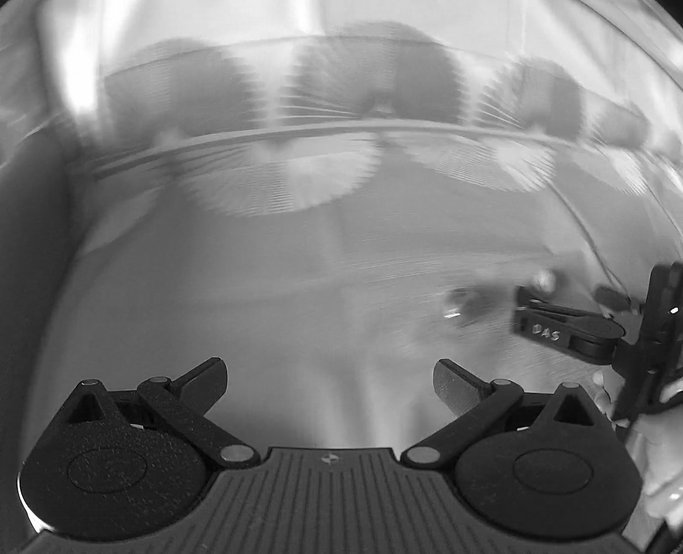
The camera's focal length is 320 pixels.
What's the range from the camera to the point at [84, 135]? It's about 313 mm away.
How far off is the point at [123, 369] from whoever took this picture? The depth is 226 mm.
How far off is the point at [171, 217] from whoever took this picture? It's 342 mm away.
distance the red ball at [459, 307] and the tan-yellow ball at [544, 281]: 103 mm
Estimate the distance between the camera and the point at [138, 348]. Roughly 240 mm from the viewpoint.
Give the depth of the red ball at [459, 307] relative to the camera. Roughly 236 mm from the viewpoint.
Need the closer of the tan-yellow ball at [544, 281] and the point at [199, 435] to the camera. The closer one is the point at [199, 435].
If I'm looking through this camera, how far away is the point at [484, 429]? Roughly 67 mm.
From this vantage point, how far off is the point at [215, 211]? 342 mm, roughly.
